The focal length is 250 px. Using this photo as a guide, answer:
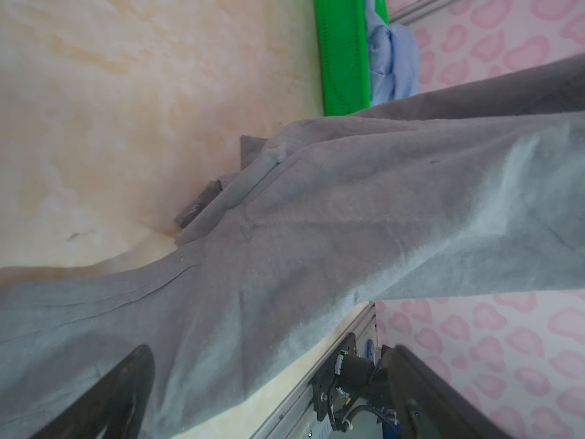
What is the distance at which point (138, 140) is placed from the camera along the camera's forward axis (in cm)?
19.0

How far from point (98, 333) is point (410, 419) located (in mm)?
182

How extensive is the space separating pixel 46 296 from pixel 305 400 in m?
0.380

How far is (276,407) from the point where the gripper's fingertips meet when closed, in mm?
305

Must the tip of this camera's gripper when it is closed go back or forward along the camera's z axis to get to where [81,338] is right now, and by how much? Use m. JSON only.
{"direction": "forward", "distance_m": 0.053}

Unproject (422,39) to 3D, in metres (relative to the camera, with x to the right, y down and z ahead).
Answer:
(0.346, -0.453, 0.697)

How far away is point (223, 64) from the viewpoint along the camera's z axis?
278mm

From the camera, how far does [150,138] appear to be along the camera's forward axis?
0.652 ft

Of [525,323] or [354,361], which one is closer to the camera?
[354,361]

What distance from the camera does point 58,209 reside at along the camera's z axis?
144 mm

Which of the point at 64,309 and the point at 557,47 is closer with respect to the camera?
the point at 64,309

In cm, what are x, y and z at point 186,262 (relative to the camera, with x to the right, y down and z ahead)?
(-8.9, 3.3, 19.7)

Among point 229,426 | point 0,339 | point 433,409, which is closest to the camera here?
point 433,409

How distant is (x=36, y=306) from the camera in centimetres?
13.1

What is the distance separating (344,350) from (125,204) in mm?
471

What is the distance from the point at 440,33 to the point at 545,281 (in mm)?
758

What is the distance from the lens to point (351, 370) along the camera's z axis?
0.454 metres

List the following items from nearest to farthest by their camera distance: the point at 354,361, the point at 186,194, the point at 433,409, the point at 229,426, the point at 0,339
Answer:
the point at 433,409, the point at 0,339, the point at 186,194, the point at 229,426, the point at 354,361

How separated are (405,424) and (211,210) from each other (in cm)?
17.8

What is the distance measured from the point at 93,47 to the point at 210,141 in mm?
113

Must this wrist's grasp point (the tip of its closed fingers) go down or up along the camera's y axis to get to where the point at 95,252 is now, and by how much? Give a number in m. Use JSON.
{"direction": "up", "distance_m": 0.029}

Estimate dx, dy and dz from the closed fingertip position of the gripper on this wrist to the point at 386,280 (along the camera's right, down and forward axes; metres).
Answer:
(0.064, -0.018, 0.056)

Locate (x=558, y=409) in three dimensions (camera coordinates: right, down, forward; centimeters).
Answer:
(58.3, 39.1, 60.3)

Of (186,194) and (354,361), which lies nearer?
(186,194)

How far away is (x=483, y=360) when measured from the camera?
66.1 centimetres

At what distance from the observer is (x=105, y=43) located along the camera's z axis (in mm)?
173

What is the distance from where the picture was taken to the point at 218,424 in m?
0.245
